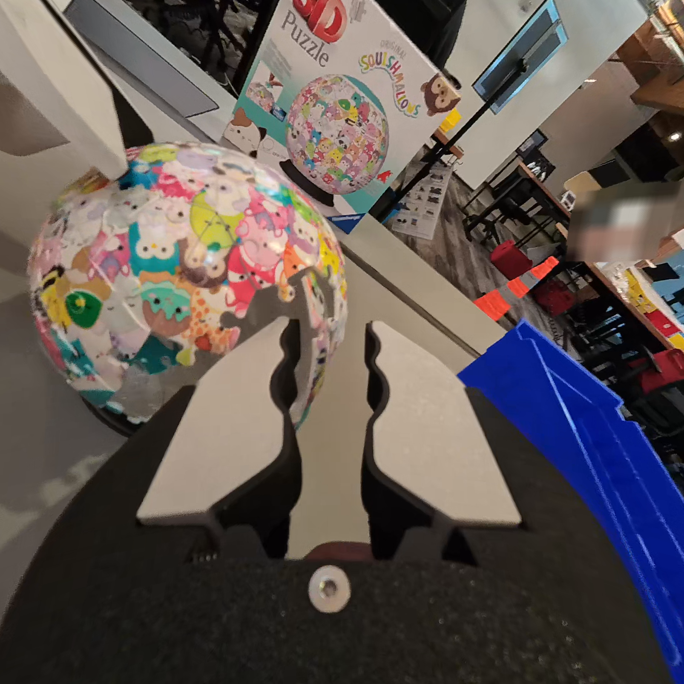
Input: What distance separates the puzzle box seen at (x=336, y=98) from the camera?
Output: 14.8 in.
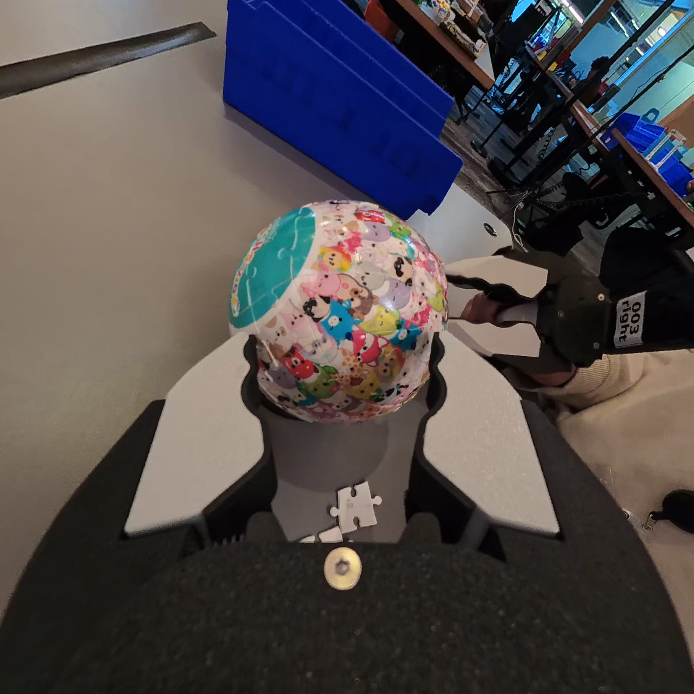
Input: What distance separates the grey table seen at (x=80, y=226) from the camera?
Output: 8.3 in.
